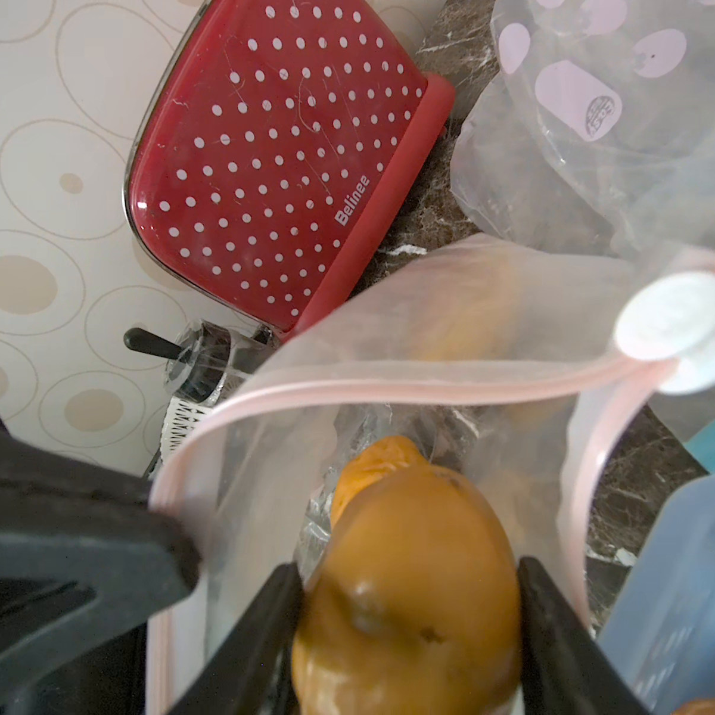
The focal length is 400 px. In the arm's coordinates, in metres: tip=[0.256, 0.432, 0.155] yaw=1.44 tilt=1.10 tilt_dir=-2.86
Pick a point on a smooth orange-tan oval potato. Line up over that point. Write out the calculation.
Smooth orange-tan oval potato: at (412, 618)
Where the gripper would land: (409, 583)
Offset right in the image ≈ 0.016 m
Offset up in the image ≈ -0.005 m
Image right, in the arm's axes = (cos(yaw), sin(yaw)) = (cos(1.44), sin(1.44)) = (0.130, 0.991)
Image up, in the arm's axes = (-sin(yaw), cos(yaw)) = (-0.991, 0.130)
Move = offset right × image right + offset up × image up = 0.016 × (0.130, 0.991) + (-0.005) × (-0.991, 0.130) = (0.007, 0.015) m
New position = tip + move = (0.256, 0.432) + (0.007, 0.015) = (0.263, 0.447) m
Length of the move = √(0.007² + 0.015²) = 0.017 m
Lined up before the move (within 0.02 m)? 0.017 < 0.02, so yes
